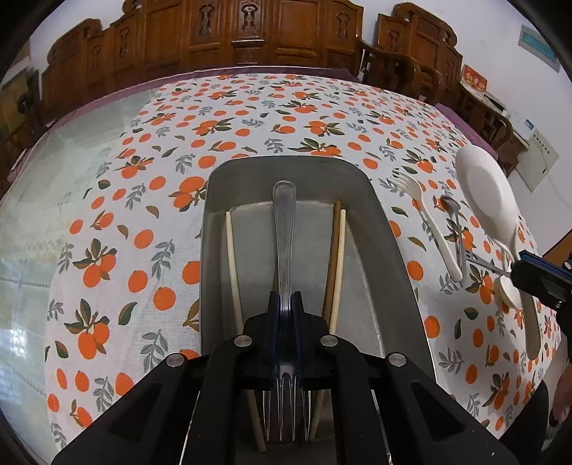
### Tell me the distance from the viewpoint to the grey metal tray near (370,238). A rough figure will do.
Looks like 16 centimetres.

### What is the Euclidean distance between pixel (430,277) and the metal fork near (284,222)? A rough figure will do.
Straight line: 15 centimetres.

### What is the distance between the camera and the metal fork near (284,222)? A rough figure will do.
Roughly 16 centimetres.

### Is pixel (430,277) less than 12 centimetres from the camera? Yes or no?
No

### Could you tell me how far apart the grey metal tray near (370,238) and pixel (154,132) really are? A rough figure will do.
About 34 centimetres.

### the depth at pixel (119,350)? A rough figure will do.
12 centimetres.

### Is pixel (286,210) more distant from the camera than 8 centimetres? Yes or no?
Yes

